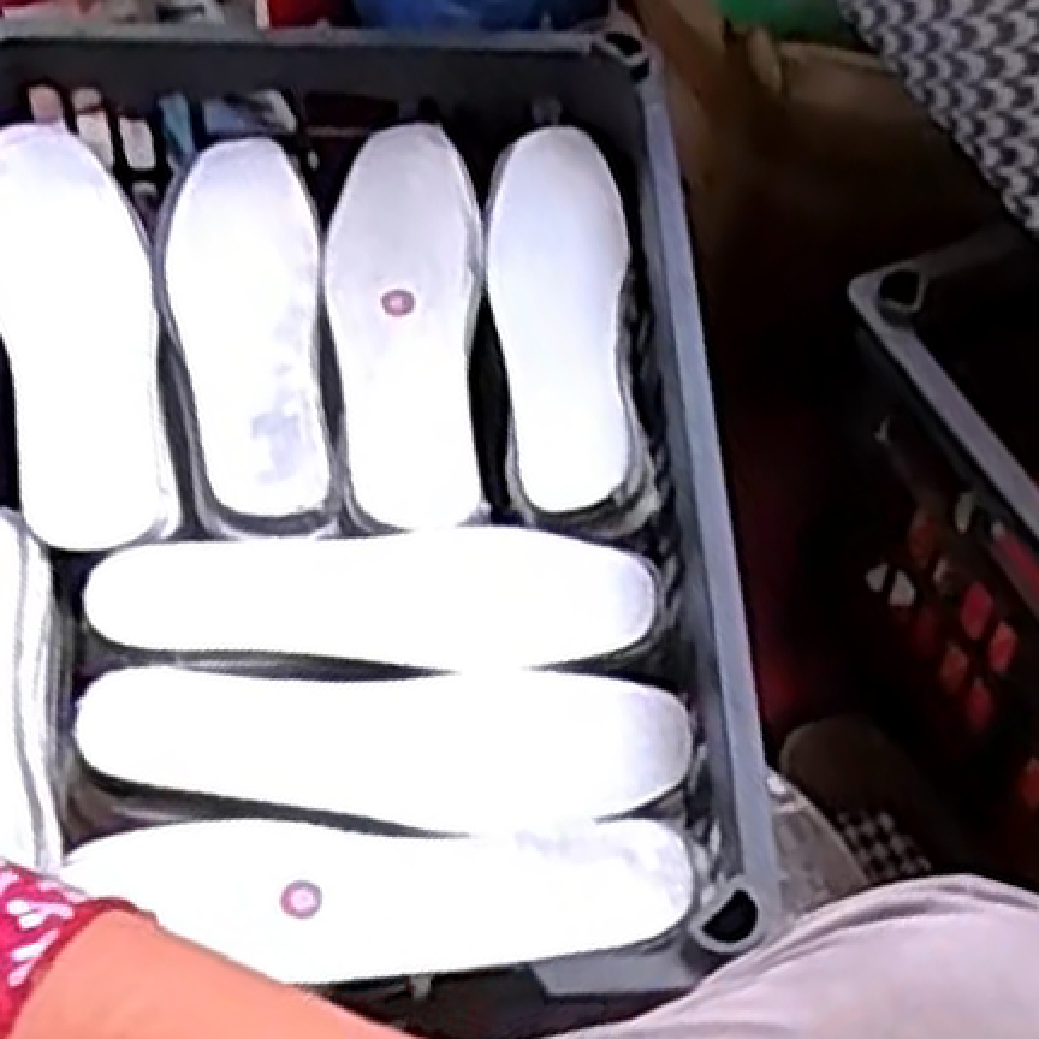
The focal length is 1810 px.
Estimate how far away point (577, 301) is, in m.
0.793
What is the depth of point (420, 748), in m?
0.677
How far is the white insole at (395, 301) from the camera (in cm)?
80.6
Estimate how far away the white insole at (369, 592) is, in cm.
72.9
